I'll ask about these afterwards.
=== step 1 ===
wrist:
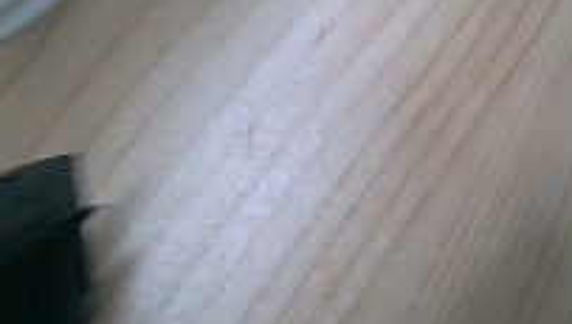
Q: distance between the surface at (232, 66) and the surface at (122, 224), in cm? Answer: Best guess: 3.7 cm.
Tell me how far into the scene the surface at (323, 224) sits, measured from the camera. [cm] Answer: It's roughly 10.7 cm from the lens.
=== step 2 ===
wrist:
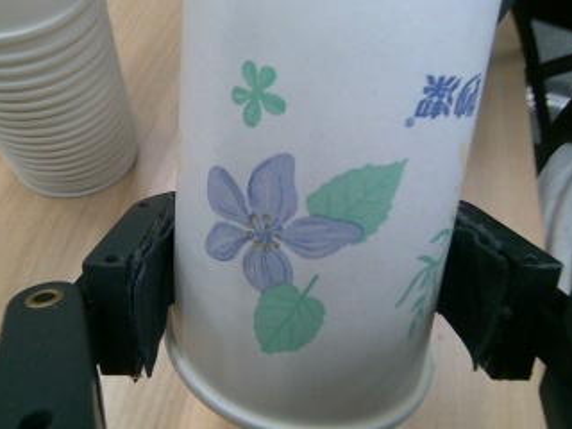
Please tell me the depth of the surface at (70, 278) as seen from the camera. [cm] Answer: It's 18.8 cm away.
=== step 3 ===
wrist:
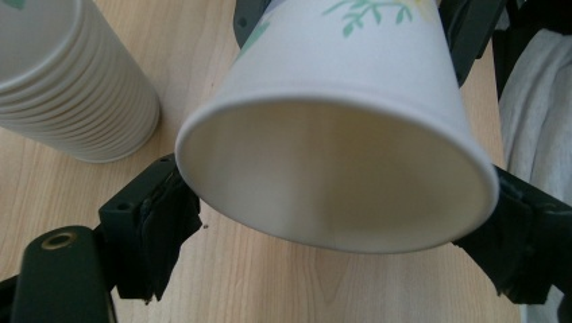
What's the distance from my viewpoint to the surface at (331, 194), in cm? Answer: I'd say 9.0 cm.
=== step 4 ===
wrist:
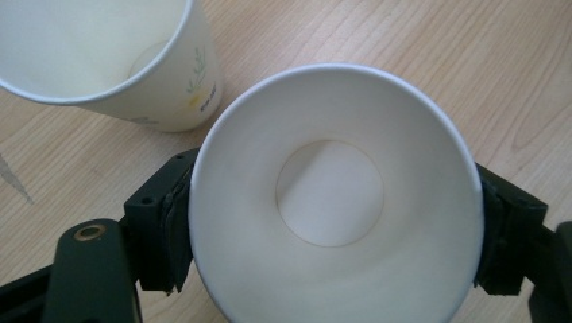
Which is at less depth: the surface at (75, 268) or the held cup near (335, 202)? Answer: The surface at (75, 268) is nearer the lens.
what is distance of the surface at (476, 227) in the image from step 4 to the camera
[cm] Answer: Somewhere near 7.1 cm.
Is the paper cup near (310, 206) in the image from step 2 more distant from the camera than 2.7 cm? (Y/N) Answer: Y
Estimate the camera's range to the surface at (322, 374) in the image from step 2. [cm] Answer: Somewhere near 7.2 cm.
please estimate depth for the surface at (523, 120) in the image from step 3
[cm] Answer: About 22.3 cm.
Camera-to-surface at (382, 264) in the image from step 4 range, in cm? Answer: Around 9.5 cm.
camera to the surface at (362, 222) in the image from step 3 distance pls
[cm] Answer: 8.9 cm from the camera.
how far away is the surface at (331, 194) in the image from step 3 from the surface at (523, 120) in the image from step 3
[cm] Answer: It's about 21.9 cm.
